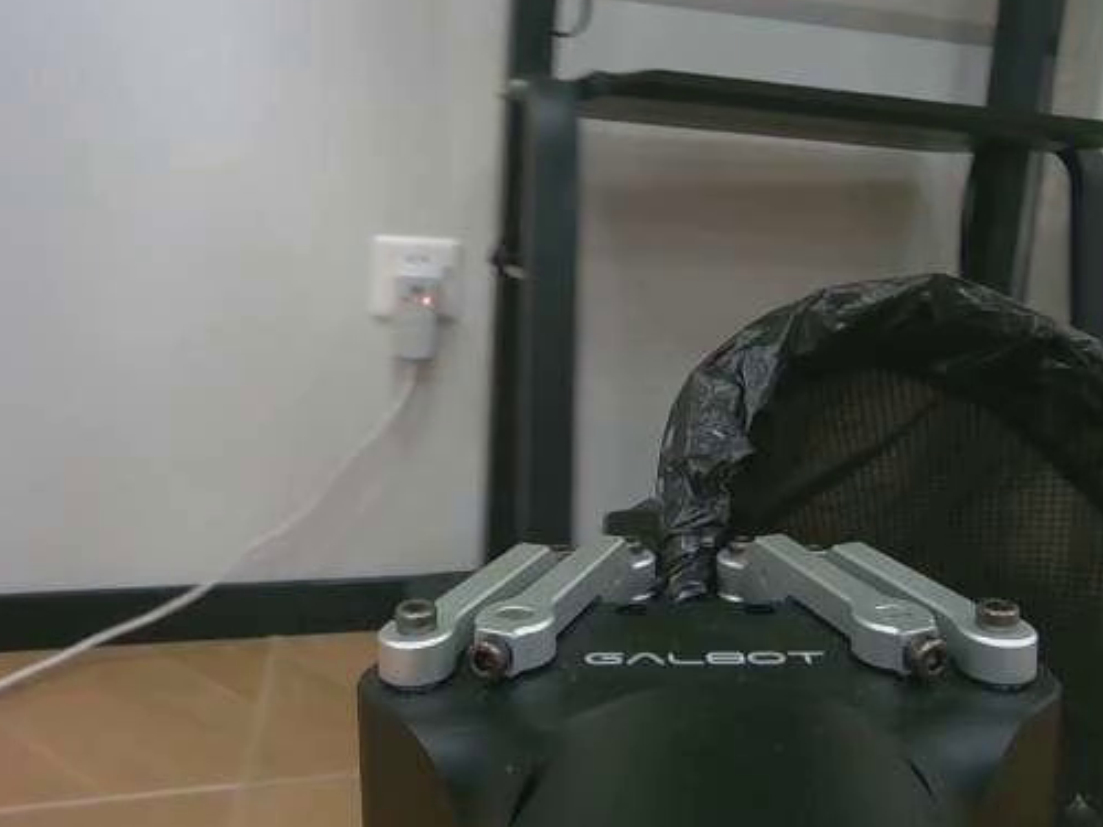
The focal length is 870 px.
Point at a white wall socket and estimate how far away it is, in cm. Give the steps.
Location: (395, 254)
Endpoints: (371, 277), (459, 277)
Span in pixels = 459 - 371 = 88 px
Physical span ≈ 8.9 cm
Depth = focal length · physical span / span in pixels = 870 · 8.9 / 88 = 88.0 cm
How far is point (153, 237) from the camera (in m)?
0.835
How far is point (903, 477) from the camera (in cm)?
27.2
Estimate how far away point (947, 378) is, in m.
0.270
